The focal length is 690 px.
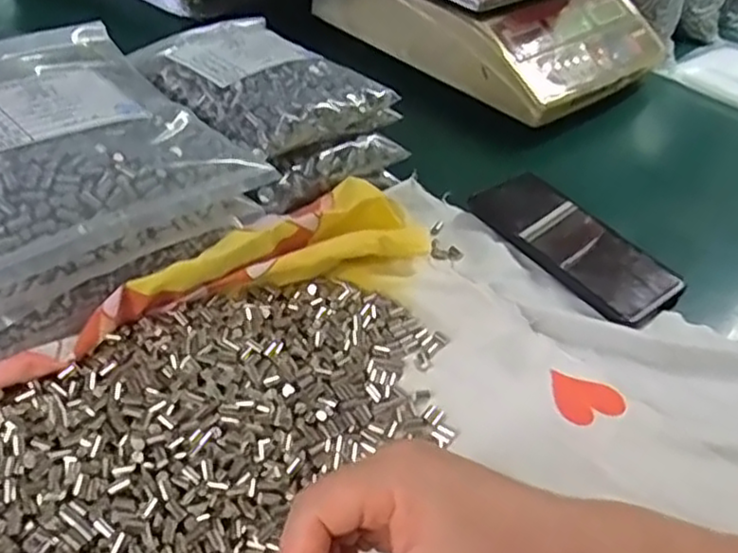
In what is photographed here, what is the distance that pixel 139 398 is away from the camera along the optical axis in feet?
1.204

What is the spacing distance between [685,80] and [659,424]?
1.799 ft

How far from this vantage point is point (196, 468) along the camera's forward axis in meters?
0.345

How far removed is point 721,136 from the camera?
79.4 centimetres

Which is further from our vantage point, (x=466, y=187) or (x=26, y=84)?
(x=466, y=187)

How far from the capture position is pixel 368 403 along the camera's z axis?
0.405 metres

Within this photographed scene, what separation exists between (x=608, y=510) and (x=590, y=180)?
647mm

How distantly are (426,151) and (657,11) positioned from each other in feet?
1.203

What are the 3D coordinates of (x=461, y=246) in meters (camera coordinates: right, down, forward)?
(0.071, -0.023, 0.530)

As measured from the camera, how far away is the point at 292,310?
0.444 meters

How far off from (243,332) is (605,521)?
0.232 metres

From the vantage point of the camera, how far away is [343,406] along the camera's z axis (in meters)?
0.399

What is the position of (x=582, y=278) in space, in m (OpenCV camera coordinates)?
(0.155, 0.002, 0.505)

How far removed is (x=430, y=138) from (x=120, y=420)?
1.539ft

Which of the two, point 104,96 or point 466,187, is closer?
point 104,96

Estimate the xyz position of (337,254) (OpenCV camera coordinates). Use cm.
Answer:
(-2.1, -1.5, 47.3)

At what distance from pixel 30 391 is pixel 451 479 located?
234 mm

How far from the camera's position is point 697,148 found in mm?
814

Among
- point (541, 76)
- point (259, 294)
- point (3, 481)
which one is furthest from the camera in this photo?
point (541, 76)

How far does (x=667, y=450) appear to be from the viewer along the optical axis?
402mm

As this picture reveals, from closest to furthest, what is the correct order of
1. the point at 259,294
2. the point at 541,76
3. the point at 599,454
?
1. the point at 599,454
2. the point at 259,294
3. the point at 541,76

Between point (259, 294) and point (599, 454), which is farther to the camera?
point (259, 294)

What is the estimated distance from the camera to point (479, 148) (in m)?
0.710
